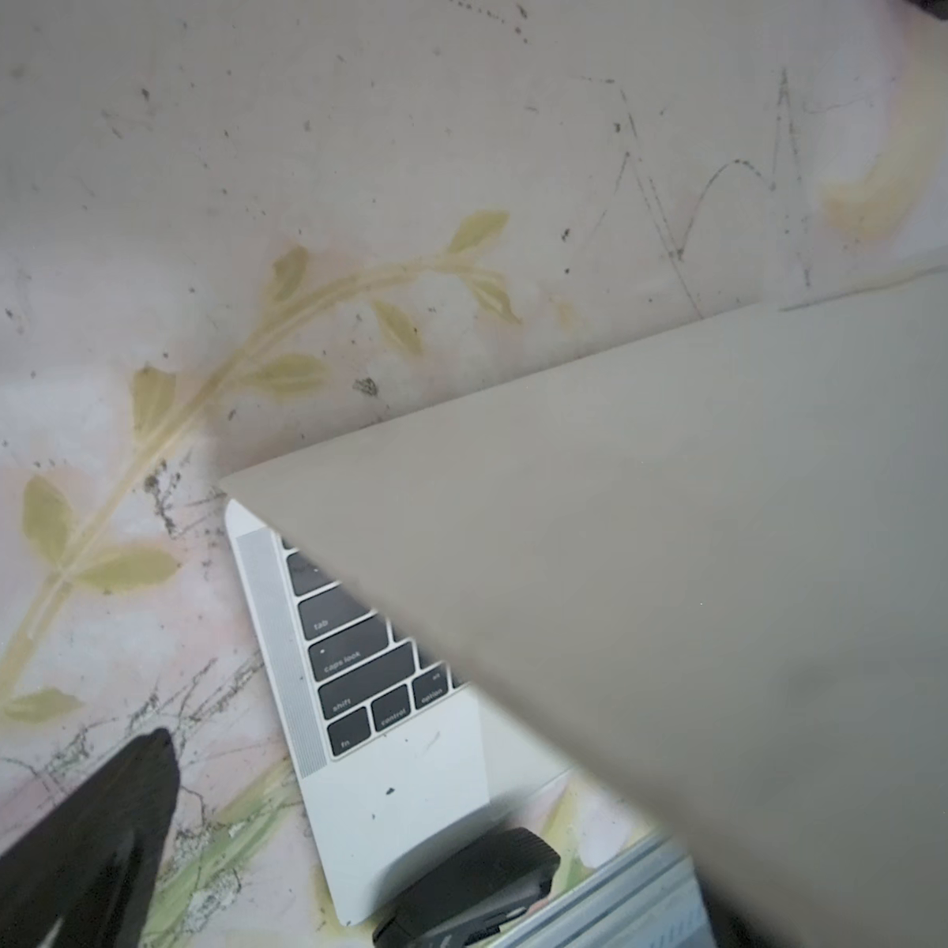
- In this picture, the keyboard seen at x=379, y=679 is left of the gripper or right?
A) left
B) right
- A
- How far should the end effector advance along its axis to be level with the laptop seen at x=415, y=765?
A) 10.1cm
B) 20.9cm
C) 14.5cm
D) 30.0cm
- A
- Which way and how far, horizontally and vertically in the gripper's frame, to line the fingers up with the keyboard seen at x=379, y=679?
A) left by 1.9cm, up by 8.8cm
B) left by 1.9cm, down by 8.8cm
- B
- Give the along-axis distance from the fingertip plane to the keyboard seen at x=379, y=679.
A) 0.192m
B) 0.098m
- B
